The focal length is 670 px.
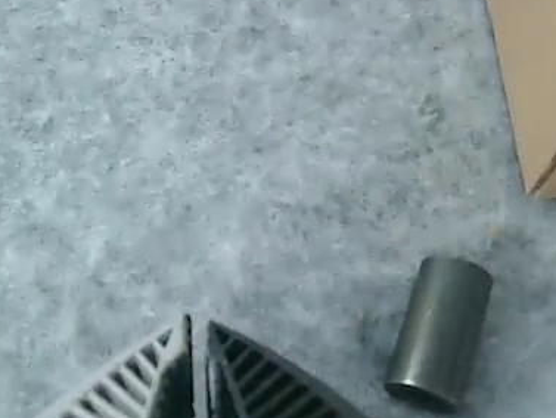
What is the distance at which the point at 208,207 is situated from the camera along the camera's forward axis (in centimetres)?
17.1

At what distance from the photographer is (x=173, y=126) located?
179 millimetres

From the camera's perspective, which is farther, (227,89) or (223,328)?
(227,89)

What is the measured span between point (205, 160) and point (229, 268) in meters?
0.030

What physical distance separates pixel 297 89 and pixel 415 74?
3.4 centimetres

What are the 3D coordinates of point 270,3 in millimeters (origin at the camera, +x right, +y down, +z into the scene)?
(-2, -60, 196)

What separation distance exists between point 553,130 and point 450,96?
0.111ft

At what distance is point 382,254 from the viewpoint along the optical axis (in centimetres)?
17.0

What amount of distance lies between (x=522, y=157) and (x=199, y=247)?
0.088m

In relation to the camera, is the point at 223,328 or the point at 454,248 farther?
the point at 454,248

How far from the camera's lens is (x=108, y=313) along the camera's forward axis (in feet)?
0.527

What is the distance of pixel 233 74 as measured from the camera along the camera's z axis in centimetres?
18.6

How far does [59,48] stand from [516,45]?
0.409ft

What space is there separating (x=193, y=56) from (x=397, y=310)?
89mm

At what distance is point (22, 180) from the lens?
17.0cm

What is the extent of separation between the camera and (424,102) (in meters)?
0.187

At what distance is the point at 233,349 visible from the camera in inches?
4.68

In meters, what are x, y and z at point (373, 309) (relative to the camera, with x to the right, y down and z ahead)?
(0.024, 0.025, 0.165)

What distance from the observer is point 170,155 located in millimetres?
176

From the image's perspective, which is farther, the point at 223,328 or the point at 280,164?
the point at 280,164

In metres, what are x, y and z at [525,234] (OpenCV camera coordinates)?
(0.063, 0.006, 0.173)
